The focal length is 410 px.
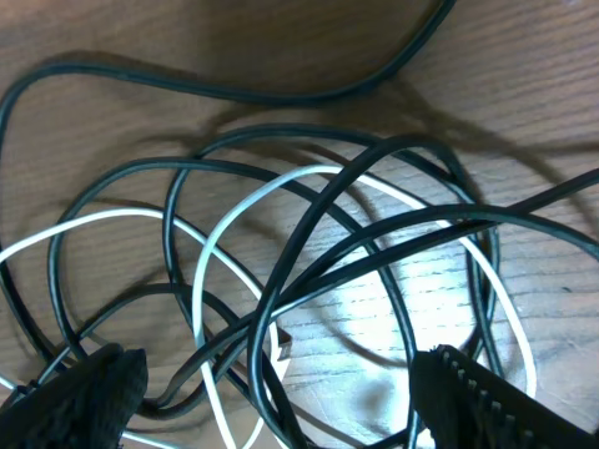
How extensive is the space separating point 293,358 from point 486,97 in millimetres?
135

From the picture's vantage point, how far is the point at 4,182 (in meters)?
0.179

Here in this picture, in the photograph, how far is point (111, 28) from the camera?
15.4 centimetres

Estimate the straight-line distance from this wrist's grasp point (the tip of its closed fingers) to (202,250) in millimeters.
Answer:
86

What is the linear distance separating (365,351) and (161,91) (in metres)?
0.141

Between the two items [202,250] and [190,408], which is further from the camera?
[190,408]

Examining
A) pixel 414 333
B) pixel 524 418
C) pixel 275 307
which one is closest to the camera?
pixel 524 418

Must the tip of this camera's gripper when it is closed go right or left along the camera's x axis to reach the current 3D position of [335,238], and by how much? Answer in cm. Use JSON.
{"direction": "right", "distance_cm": 2.0}

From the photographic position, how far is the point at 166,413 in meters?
0.202

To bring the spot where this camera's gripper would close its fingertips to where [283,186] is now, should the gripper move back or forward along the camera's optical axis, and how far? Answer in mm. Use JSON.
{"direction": "forward", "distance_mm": 67}

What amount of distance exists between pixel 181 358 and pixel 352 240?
119mm

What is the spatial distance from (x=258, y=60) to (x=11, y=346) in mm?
196

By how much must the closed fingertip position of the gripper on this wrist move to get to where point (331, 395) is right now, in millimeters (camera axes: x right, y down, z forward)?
(21, 48, 99)

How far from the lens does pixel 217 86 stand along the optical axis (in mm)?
155

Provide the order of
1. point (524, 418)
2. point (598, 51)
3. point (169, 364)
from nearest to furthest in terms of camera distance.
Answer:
point (524, 418) → point (598, 51) → point (169, 364)

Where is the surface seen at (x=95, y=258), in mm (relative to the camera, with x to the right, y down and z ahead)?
(-96, 16, 185)

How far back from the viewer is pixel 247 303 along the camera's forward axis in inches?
7.24

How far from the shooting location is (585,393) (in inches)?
7.05

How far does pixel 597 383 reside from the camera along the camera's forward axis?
0.177 metres

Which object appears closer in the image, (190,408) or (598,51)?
(598,51)

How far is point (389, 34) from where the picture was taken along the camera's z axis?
0.476ft

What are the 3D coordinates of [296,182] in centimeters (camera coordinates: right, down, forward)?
(-0.1, -1.7, 16.2)

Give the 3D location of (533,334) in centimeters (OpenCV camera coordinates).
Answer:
(9.8, 4.6, 17.3)

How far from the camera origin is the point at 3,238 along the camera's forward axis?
0.617ft

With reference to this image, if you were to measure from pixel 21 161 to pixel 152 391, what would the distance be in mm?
128

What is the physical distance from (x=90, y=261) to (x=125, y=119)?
0.070 metres
